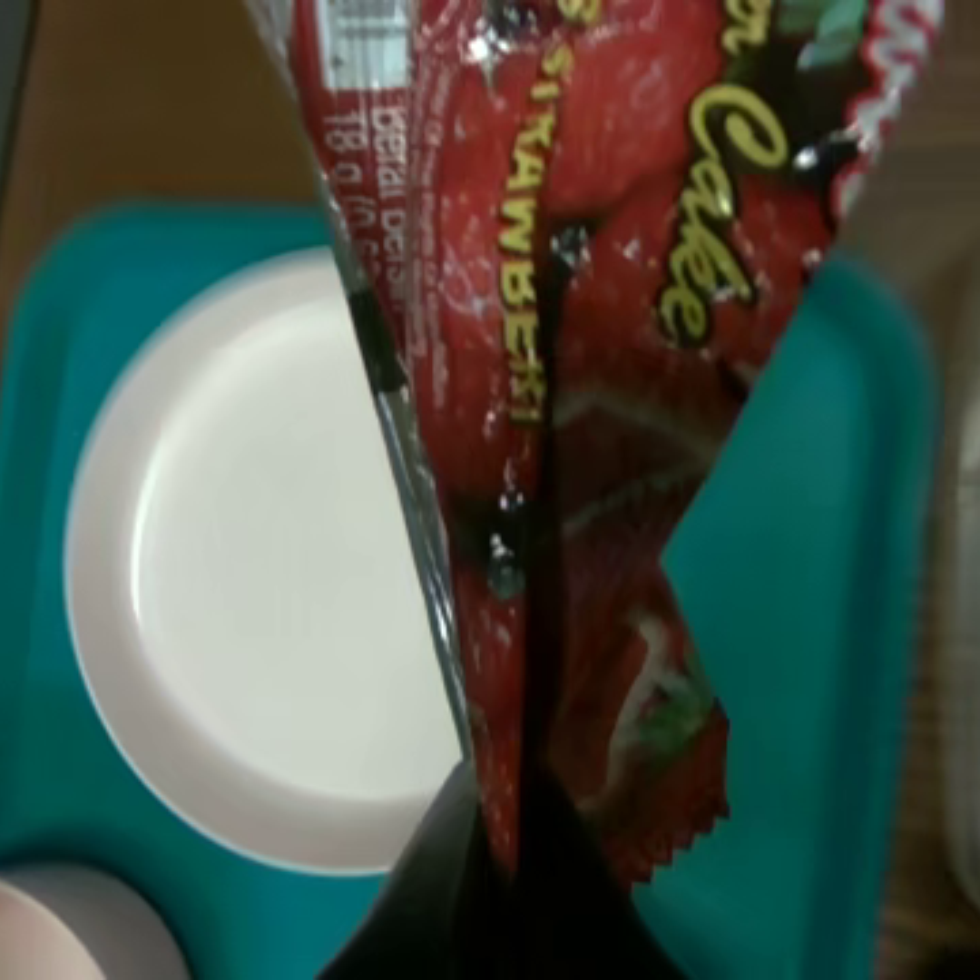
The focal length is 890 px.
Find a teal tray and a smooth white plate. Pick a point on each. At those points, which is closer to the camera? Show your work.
Teal tray: pixel (796, 545), depth ≈ 25.0 cm
Smooth white plate: pixel (246, 608), depth ≈ 28.5 cm
Compare the depths: 25.0 < 28.5
Closer to the camera: teal tray
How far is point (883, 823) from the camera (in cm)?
22.8
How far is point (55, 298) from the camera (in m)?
0.312
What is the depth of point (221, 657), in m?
0.285
